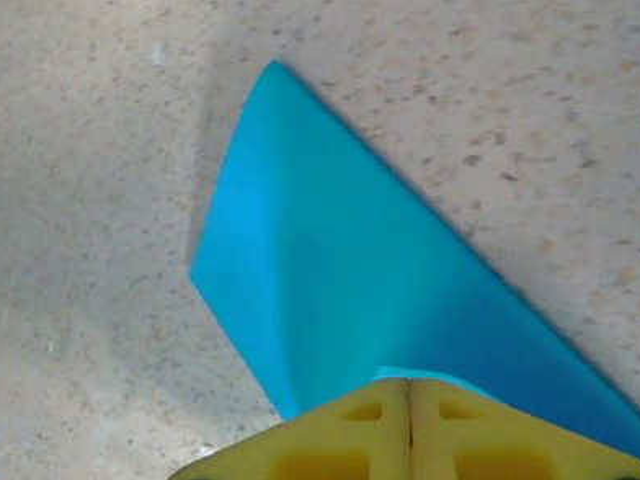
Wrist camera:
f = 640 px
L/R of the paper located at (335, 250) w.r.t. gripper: left
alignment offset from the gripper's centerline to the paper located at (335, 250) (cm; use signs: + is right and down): -2.3, 3.7
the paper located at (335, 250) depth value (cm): 19.9
